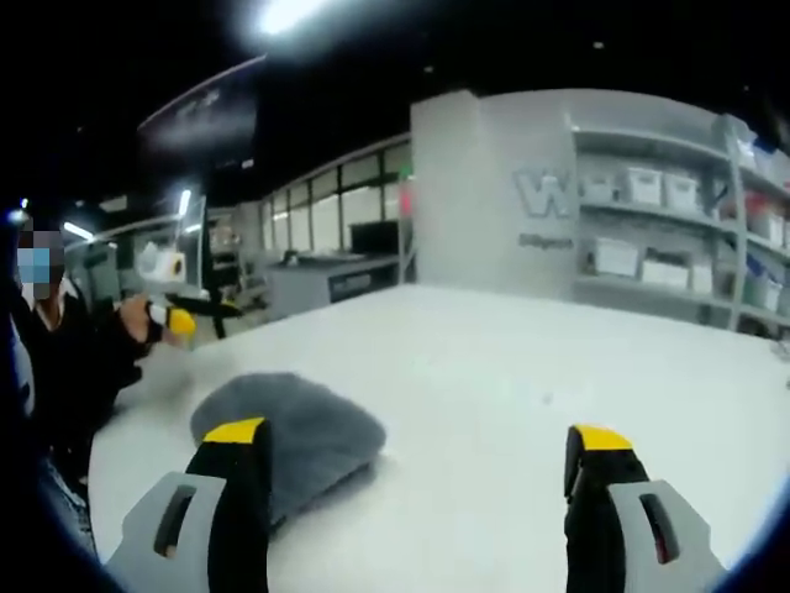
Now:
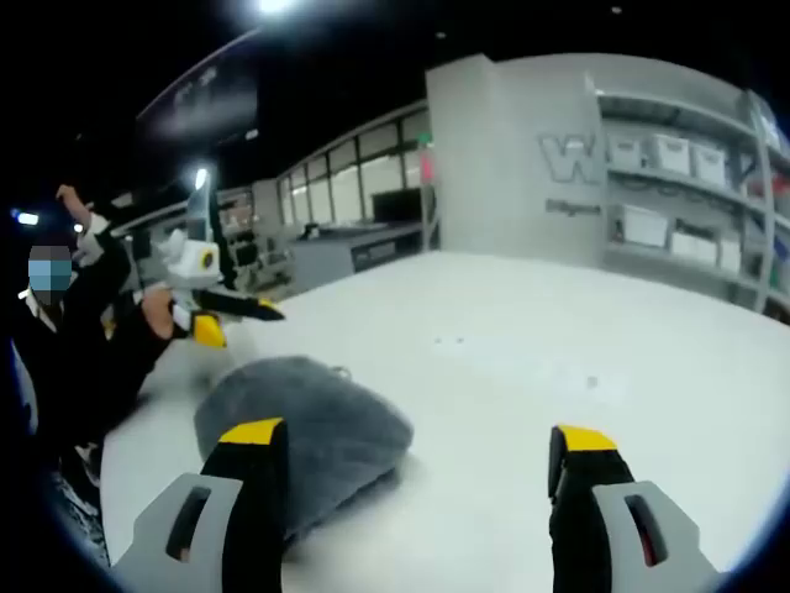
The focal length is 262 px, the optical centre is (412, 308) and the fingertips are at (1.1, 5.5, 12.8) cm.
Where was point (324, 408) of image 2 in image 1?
[304, 410]
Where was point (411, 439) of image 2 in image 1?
[385, 440]
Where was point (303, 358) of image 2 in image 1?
[284, 373]
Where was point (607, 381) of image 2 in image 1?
[574, 398]
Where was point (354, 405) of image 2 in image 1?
[333, 409]
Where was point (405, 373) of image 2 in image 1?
[379, 389]
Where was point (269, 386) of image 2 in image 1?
[251, 394]
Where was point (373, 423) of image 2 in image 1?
[352, 422]
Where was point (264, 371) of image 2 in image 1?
[246, 383]
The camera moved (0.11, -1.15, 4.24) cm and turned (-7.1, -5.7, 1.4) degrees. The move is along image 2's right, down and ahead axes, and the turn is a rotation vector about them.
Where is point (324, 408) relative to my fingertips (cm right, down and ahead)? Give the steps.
Match in image 1: (304, 410)
Lens distortion: too large to triangulate
Depth by eye ≈ 20.0 cm
Right of the camera ≈ -7.5 cm
Down from the camera ≈ 8.3 cm
Offset = (right, down, depth) − fingertips = (-7.5, 8.3, 20.0) − (1.1, 5.5, 12.8) = (-8.6, 2.8, 7.2) cm
Between the fingers? no
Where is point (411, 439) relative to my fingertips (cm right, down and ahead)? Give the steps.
Match in image 1: (385, 440)
Lens distortion: small
Without the rotation = (385, 440) rotated by (7.1, 5.7, -1.4) degrees = (415, 401)
Disparity in y = 401 − 439 = -38 px
Pixels from centre = 401 − 308 = 93 px
Depth = (focal length × move down − pixels from centre × move ahead) ÷ disparity = (262 × (-1.15) − 93 × 4.24) ÷ (-38) = (-301.3 − 394.32) ÷ (-38) = -695.62 ÷ (-38) = 18.3 cm
Right of the camera ≈ -0.1 cm
Down from the camera ≈ 10.0 cm
Offset = (right, down, depth) − fingertips = (-0.1, 10.0, 18.3) − (1.1, 5.5, 12.8) = (-1.2, 4.5, 5.5) cm
Between the fingers? no
